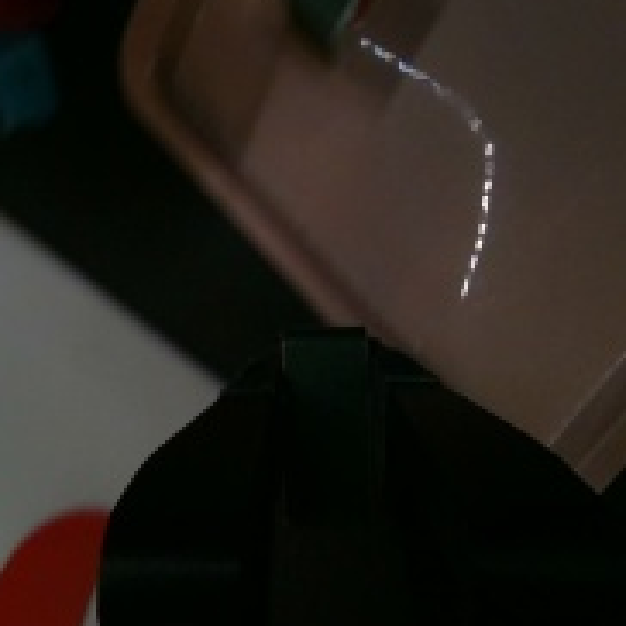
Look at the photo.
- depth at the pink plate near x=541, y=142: 20.0 cm.
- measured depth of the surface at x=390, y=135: 20.2 cm.
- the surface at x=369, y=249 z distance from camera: 20.7 cm.
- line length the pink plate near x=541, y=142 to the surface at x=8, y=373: 22.1 cm.
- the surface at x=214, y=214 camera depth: 20.6 cm.
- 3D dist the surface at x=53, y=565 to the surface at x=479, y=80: 22.8 cm.
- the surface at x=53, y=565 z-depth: 22.6 cm.
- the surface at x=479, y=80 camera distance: 19.9 cm.
